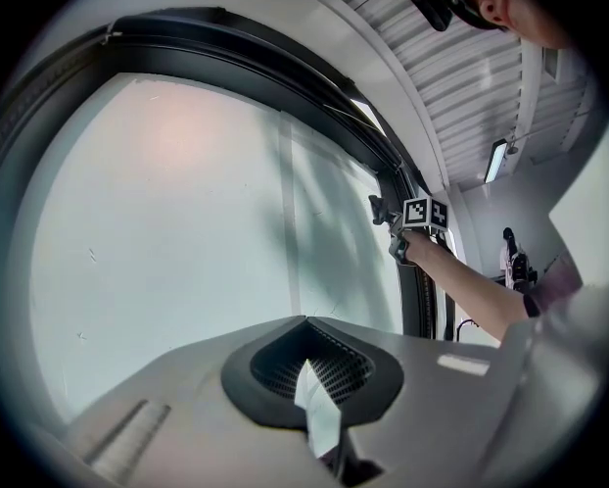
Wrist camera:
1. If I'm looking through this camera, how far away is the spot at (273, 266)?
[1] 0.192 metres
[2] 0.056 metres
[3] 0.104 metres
1
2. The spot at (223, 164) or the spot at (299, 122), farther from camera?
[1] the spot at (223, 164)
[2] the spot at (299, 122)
2
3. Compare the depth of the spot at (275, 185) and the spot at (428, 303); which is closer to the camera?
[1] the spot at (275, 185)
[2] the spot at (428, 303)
1
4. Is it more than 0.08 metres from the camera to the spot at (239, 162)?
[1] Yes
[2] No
1
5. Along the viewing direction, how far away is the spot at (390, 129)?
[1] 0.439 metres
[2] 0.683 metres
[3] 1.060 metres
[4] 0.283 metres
3
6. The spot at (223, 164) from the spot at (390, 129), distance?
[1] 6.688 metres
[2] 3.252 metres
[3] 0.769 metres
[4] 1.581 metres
4
